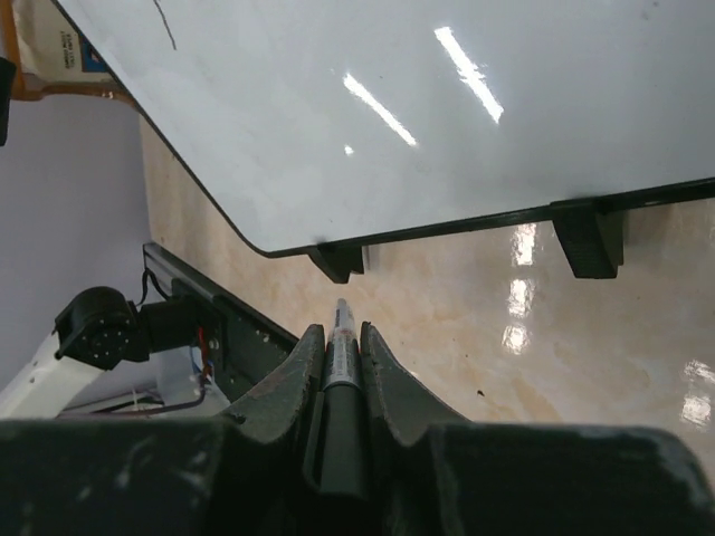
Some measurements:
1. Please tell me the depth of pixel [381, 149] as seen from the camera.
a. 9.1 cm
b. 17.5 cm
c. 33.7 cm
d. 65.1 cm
b.
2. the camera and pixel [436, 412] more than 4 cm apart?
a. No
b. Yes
b.
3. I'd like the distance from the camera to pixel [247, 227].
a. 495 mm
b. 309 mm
b.
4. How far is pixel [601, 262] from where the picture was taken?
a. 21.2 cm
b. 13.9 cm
b.
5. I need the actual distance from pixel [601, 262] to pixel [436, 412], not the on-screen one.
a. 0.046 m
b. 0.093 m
b.
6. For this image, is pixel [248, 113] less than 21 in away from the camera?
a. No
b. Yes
b.
